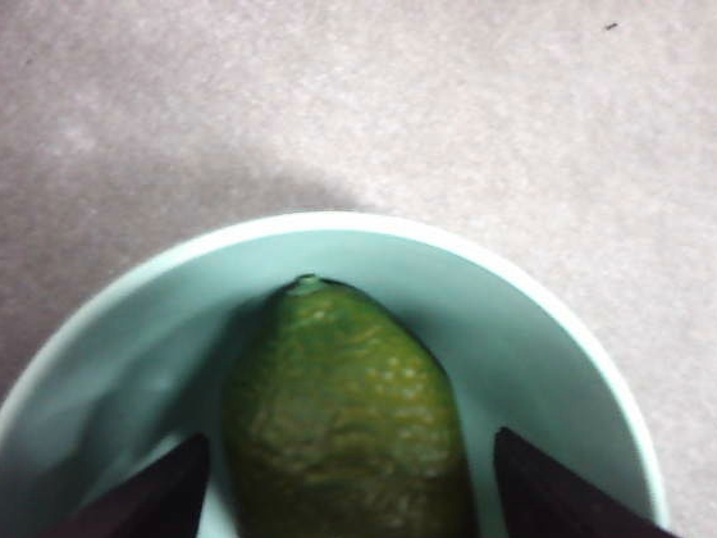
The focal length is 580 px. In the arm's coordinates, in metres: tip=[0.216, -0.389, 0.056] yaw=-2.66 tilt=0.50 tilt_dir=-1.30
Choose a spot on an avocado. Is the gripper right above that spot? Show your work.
Avocado: pixel (348, 442)
Going straight down, the gripper lands at: (358, 447)
Offset right in the image ≈ -0.004 m
Offset up in the image ≈ 0.003 m
Image right, in the arm's axes = (cos(yaw), sin(yaw)) = (cos(-2.66), sin(-2.66)) = (-0.886, -0.463)
Image up, in the arm's axes = (-sin(yaw), cos(yaw)) = (0.463, -0.886)
Move = offset right × image right + offset up × image up = -0.004 × (-0.886, -0.463) + 0.003 × (0.463, -0.886) = (0.005, -0.001) m
Goal = tip + move = (0.216, -0.389) + (0.005, -0.001) = (0.221, -0.390) m
Distance to move = √(0.005² + (-0.001)²) = 0.005 m
Lined up (within 0.02 m)? 0.005 < 0.02, so yes
